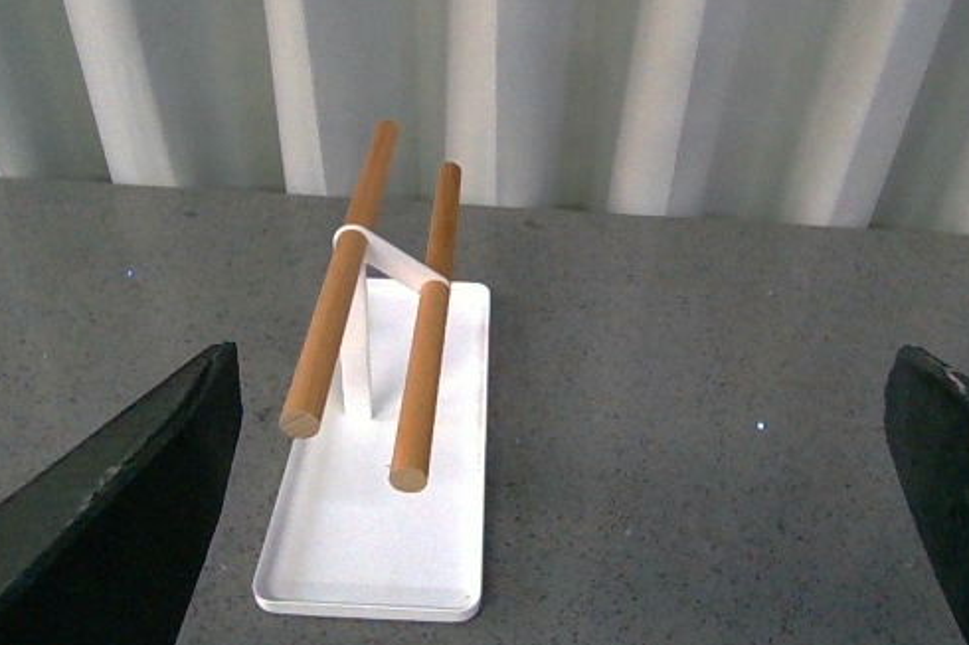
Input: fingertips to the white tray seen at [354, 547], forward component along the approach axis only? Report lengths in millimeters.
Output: 179 mm
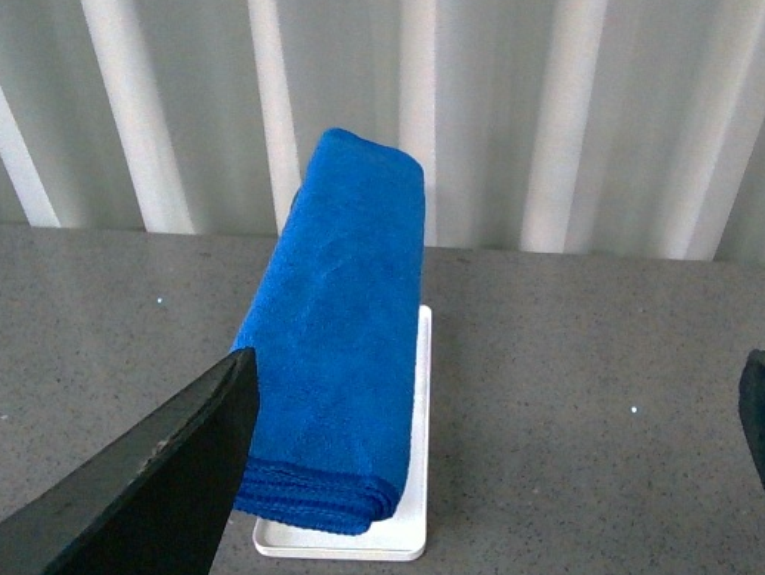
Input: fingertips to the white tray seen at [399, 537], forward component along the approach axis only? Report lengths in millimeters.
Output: 154 mm
